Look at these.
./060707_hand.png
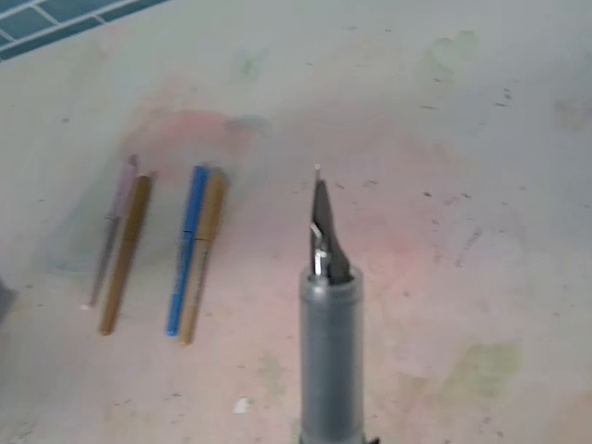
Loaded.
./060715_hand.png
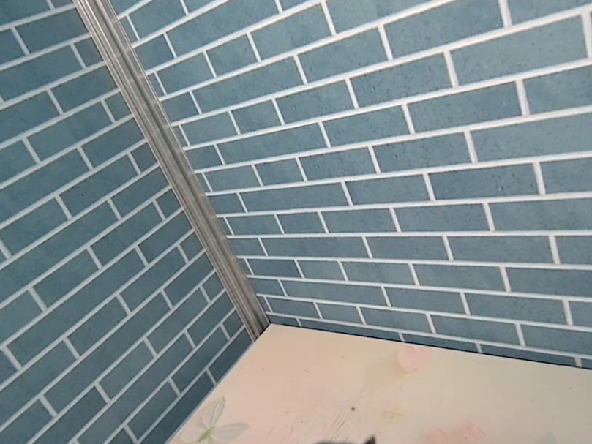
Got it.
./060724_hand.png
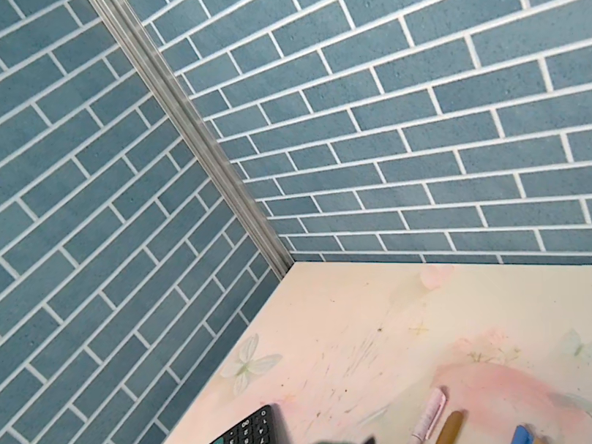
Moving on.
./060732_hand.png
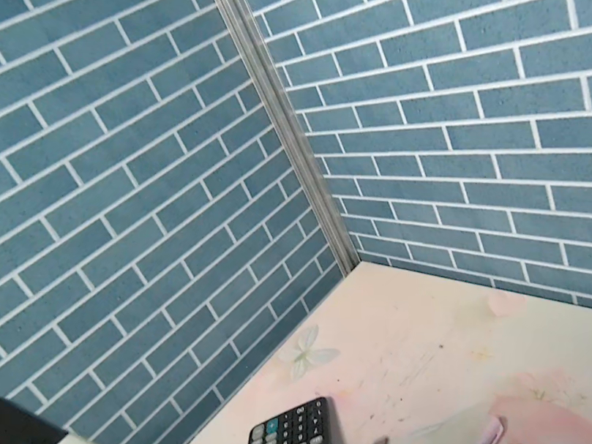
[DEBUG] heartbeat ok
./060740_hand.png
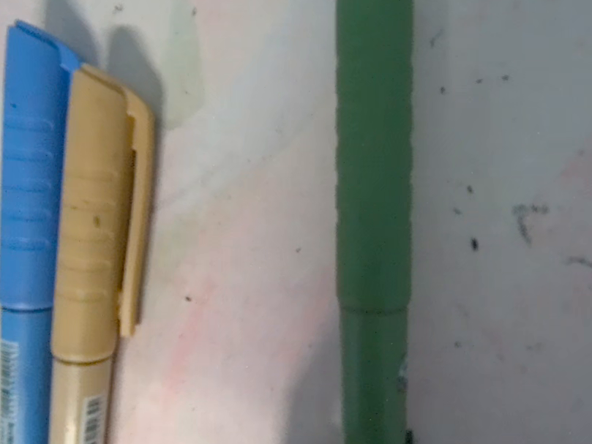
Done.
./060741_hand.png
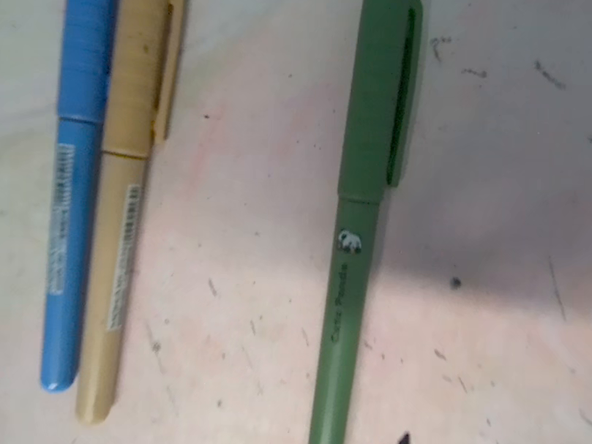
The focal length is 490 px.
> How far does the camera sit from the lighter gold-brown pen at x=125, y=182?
15.1cm
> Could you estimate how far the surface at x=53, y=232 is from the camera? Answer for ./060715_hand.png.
71.6cm
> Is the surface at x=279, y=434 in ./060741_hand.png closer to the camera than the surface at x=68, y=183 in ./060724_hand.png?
Yes
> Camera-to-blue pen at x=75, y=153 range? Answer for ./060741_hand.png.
15.2cm
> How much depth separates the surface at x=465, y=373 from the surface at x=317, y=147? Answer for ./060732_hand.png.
24.8cm
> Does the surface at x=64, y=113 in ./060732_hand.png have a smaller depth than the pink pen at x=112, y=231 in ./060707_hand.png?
No
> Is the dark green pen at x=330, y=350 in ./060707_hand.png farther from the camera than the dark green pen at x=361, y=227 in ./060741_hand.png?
No
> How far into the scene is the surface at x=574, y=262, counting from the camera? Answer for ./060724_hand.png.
59.0cm
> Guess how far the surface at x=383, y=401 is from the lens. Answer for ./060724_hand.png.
58.7cm
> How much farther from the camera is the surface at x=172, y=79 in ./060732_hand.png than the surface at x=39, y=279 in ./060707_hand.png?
25.2cm
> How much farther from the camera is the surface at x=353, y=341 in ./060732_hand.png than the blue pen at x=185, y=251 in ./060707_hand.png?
36.3cm
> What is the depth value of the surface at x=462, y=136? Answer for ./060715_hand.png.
51.6cm
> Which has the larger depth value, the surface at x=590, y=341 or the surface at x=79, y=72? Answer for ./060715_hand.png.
The surface at x=79, y=72
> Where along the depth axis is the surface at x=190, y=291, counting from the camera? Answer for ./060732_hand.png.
81.5cm
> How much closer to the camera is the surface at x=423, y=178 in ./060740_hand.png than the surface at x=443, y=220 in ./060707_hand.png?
23.6cm
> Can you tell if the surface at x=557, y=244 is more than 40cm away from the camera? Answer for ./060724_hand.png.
Yes
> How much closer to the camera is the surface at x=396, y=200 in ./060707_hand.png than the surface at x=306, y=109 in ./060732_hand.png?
49.6cm
